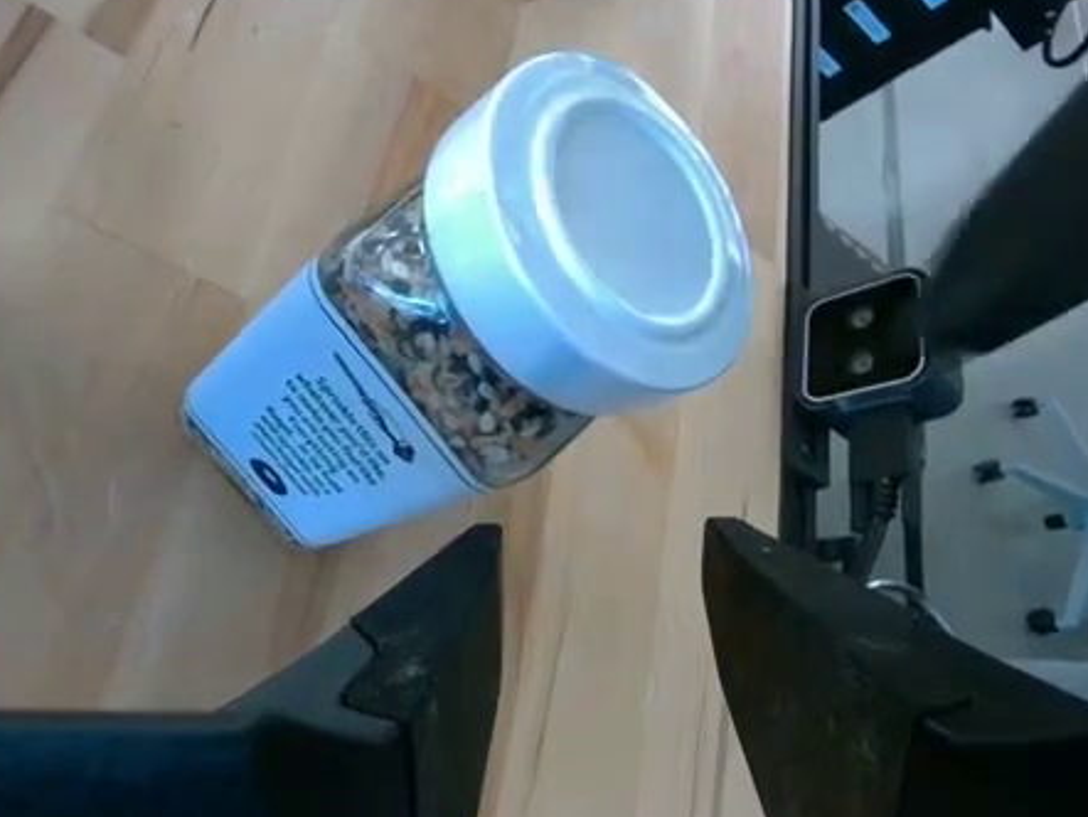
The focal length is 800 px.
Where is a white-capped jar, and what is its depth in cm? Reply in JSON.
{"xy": [525, 303], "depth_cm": 8.5}
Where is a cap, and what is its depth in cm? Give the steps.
Position in the image: (579, 207)
Edge pixels: (480, 101), (701, 385)
Span in the image = √((701 - 480)² + (385 - 101)²) = 360 px
True span ≈ 4.1 cm
Depth = focal length × true span / span in the image = 800 × 4.1 / 360 = 9.1 cm
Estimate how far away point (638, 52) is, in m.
0.296
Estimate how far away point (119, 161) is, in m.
0.169
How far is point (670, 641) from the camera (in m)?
0.231
